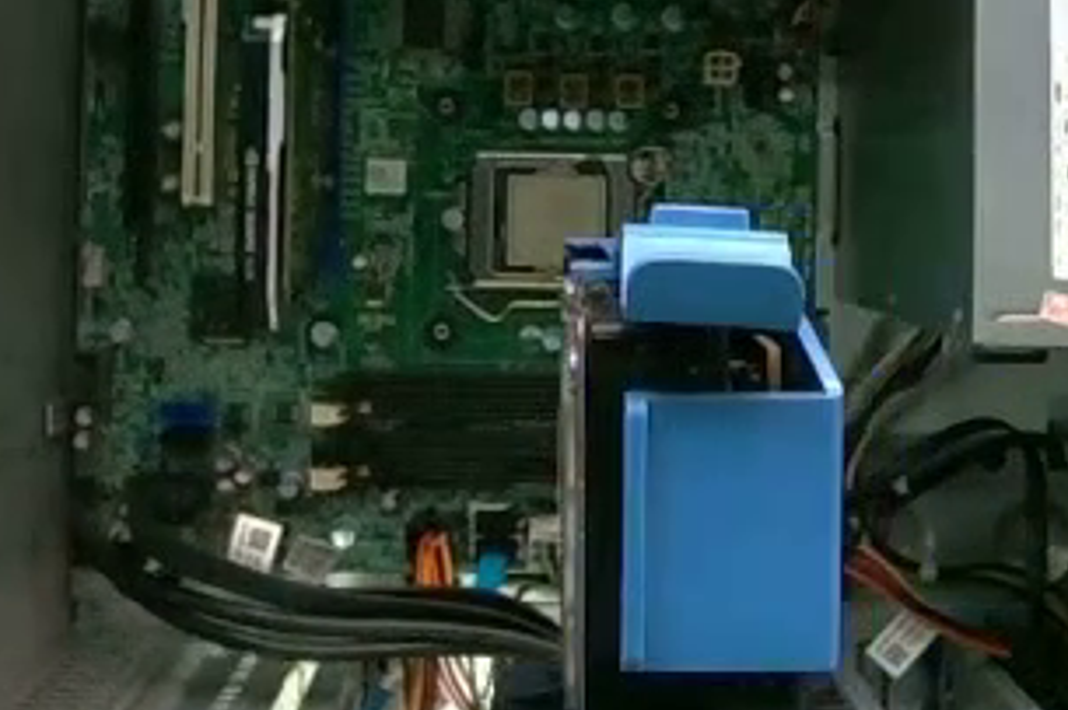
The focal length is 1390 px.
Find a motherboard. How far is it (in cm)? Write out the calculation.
Position in the image: (407, 50)
Endpoints: (85, 179), (813, 200)
Span in pixels = sqrt((813 - 85)**2 + (200 - 179)**2) = 728 px
Real span ~ 24.1 cm
Depth = focal length * real span / span in pixels = 1390 * 24.1 / 728 = 46.0 cm
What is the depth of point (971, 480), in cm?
47.7
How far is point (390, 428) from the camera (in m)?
0.454
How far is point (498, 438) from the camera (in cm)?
45.5
